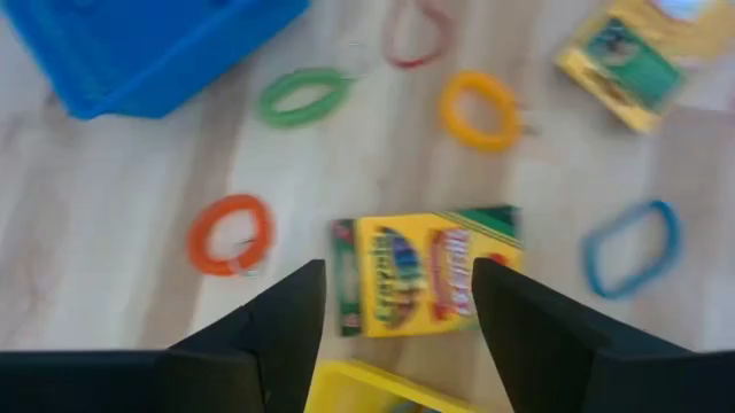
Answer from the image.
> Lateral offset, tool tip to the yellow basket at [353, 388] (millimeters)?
20 mm to the left.
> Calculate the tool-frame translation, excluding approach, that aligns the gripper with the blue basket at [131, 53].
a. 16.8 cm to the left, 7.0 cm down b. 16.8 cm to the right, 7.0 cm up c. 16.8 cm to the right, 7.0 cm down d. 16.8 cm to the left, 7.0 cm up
d
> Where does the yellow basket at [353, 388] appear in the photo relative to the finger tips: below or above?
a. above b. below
b
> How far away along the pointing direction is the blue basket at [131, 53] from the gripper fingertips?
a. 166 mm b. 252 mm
a
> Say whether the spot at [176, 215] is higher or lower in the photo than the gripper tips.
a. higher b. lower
a
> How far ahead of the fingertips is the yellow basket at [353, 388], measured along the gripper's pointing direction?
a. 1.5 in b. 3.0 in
b
